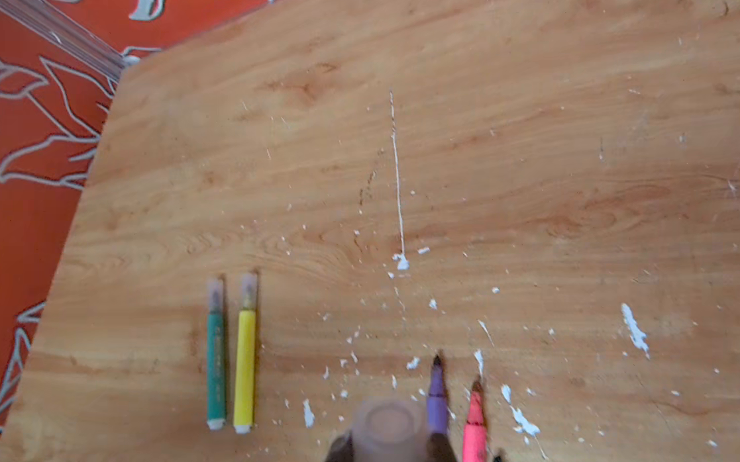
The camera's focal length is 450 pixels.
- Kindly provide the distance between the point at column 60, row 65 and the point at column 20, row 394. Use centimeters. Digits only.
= 47.3
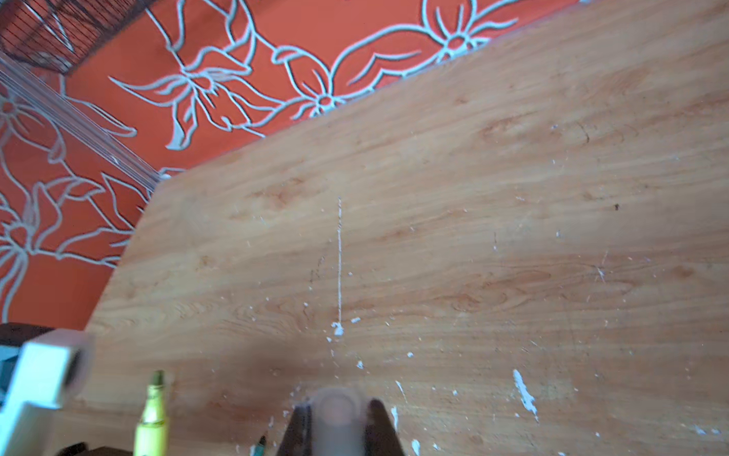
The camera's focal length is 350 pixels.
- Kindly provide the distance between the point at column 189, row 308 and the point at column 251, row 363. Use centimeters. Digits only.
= 17.1
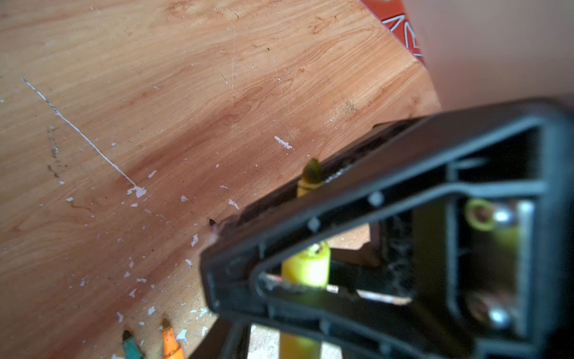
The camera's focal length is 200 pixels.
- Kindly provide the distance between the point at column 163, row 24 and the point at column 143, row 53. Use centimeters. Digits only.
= 5.9
